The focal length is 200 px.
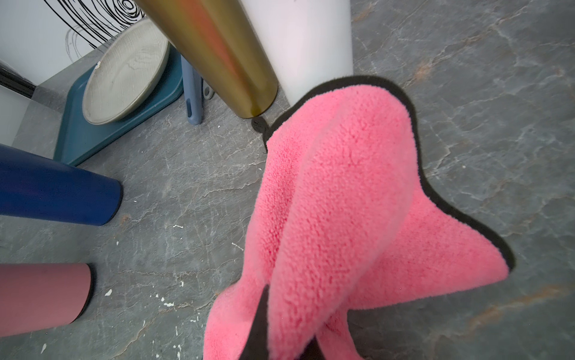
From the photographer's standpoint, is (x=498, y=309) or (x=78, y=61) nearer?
(x=498, y=309)

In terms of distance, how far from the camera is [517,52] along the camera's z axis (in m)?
0.16

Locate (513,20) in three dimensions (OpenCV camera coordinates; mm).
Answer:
(194, -124, 168)

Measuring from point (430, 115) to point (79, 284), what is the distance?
16.31 inches

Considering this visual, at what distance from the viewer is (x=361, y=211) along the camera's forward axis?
3.13 inches

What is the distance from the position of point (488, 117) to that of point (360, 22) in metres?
0.16

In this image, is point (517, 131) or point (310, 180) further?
point (517, 131)

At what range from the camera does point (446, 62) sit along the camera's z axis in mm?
177

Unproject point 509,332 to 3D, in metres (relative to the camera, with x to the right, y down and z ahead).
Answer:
(0.134, 0.083, 0.117)

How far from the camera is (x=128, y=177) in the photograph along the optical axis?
295 millimetres

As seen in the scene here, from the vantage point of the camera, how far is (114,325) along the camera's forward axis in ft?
0.74

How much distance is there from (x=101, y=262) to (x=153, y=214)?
0.318 feet

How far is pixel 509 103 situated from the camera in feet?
0.50

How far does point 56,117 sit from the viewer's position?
1.508ft

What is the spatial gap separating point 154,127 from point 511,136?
397mm

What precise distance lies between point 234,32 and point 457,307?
24.2 centimetres

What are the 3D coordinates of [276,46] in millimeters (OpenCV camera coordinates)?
(-3, -80, 129)

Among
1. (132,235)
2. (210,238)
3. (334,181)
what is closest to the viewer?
(334,181)

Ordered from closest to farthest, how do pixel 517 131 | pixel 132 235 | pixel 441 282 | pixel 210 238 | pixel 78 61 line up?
pixel 441 282, pixel 517 131, pixel 210 238, pixel 132 235, pixel 78 61

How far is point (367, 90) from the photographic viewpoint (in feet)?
0.29

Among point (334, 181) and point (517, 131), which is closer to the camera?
point (334, 181)

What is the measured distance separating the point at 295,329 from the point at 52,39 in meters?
0.83

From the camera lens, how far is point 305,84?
15.2cm
